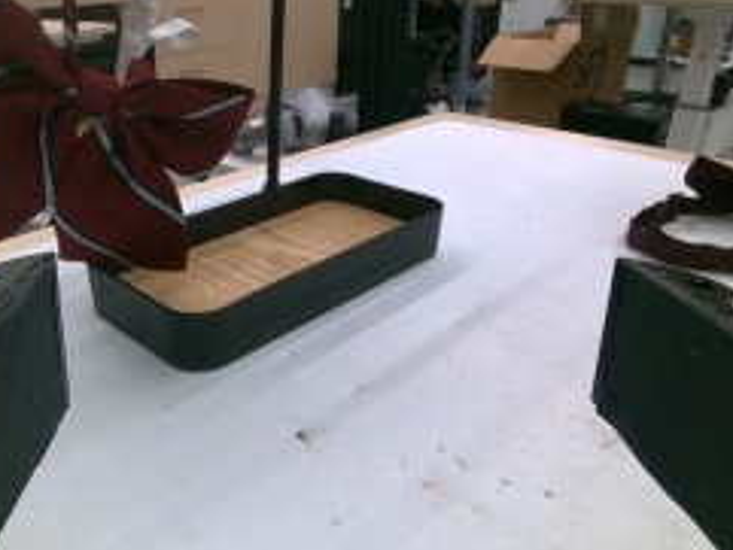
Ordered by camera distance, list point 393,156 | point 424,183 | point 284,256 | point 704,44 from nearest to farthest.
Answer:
1. point 284,256
2. point 424,183
3. point 393,156
4. point 704,44

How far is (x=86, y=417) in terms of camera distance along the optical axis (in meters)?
0.255

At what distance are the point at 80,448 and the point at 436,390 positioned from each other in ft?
0.481

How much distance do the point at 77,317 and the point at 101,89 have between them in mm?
125

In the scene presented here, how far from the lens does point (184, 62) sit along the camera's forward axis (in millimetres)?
2864

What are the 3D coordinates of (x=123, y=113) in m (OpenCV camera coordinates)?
(-0.102, -0.068, 0.263)

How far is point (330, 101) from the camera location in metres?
2.741

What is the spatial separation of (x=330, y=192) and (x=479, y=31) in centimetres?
356.9

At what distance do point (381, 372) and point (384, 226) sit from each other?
14.4 cm

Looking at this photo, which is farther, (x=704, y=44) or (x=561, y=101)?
(x=561, y=101)

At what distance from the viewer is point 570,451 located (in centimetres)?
26.2

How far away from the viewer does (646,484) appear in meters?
0.249

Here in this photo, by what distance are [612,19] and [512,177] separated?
79.95 inches

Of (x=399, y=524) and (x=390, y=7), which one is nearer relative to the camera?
(x=399, y=524)

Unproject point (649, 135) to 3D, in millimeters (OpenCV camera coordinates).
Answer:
(846, -429, 2147)

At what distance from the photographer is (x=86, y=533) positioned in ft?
0.670

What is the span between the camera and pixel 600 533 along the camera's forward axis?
0.746ft

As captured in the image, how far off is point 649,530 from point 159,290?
0.234 m

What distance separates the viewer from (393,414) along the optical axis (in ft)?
0.895

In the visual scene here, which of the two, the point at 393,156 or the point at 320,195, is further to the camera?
the point at 393,156

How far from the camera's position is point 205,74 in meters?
2.976

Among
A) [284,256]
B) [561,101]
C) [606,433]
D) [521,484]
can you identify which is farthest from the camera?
[561,101]

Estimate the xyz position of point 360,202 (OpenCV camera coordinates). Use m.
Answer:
(-0.006, -0.049, 0.448)
